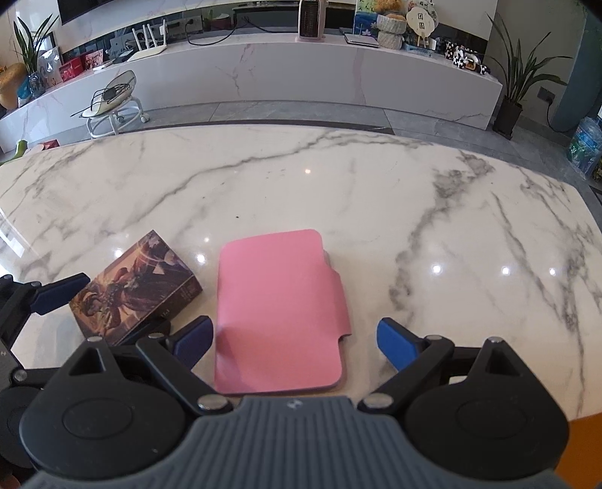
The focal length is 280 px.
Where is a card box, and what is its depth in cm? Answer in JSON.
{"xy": [135, 289], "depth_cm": 15.9}
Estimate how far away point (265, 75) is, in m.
1.077
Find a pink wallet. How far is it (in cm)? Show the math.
Location: (278, 312)
Opposite edges: (216, 314), (347, 308)
Apparent span = sqrt((347 - 216)^2 + (314 - 308)^2) = 131 px
Actual span: about 7.8 cm
Depth = focal length * actual span / apparent span = 280 * 7.8 / 131 = 16.7 cm
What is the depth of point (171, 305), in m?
0.165
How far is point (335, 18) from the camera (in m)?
1.046
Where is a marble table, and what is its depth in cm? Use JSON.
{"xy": [376, 195], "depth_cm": 24.5}
